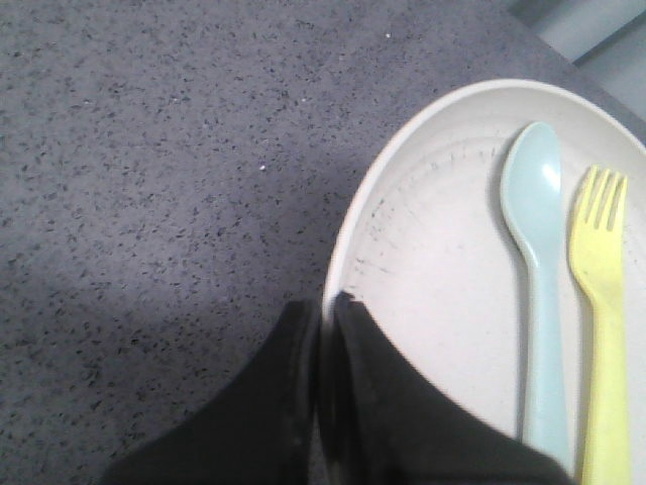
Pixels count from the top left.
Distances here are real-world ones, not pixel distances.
The distance from point column 421, row 127 to point column 387, row 365 is 94 millimetres.
The difference in camera distance, point column 421, row 127 minus point column 387, row 365, is 73 millimetres.
In camera coordinates, point column 352, row 42 has a depth of 352 millimetres.
The camera's distance to point column 83, row 399 comes out to 190 millimetres.
